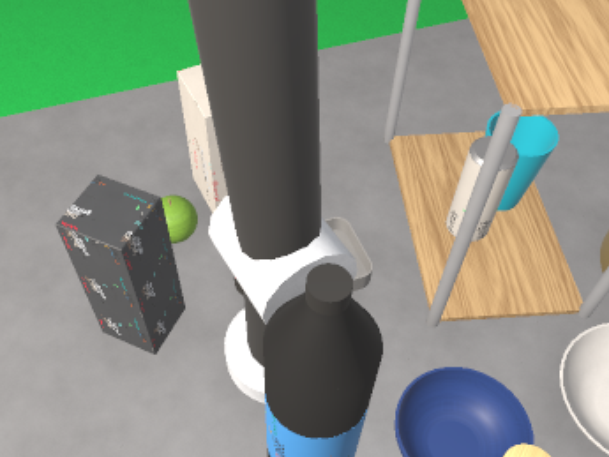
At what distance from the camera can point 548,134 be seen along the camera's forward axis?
2.650ft

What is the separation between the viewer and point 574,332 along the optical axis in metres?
0.756

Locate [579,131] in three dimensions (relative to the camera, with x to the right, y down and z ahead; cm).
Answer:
(39.3, -13.7, 96.8)

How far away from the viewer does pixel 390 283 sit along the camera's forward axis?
0.791 metres

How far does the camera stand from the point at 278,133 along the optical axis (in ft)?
1.334

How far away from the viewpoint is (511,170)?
28.78 inches

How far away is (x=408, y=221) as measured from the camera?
0.849m

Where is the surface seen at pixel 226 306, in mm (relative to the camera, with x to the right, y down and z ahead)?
(-93, 93, 762)

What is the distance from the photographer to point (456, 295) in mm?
774

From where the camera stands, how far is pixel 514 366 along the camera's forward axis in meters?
0.726

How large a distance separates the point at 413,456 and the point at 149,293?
0.312 m

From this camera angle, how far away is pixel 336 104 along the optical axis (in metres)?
0.992

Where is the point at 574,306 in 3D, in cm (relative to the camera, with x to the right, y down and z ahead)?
(31.2, 9.1, 77.1)
